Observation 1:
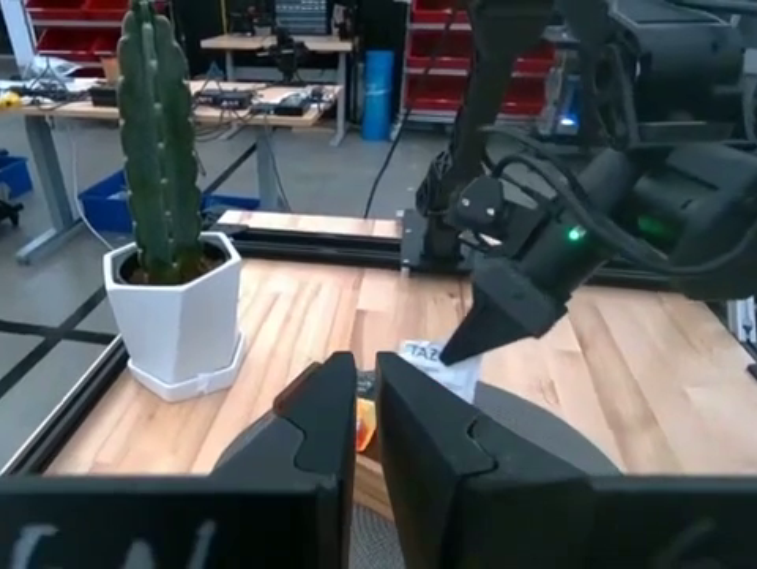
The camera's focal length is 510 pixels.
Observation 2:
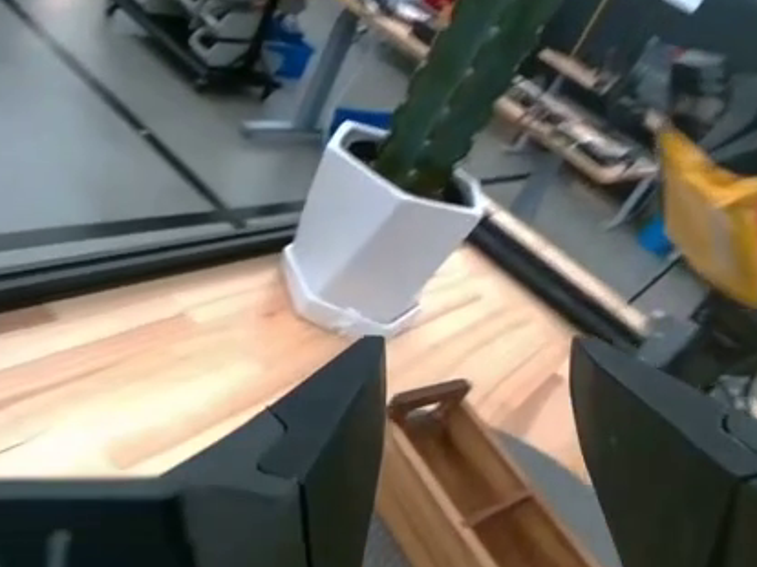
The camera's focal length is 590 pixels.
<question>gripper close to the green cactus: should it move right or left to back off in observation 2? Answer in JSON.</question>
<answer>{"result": "left"}</answer>
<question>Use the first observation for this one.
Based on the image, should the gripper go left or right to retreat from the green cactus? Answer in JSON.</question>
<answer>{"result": "right"}</answer>
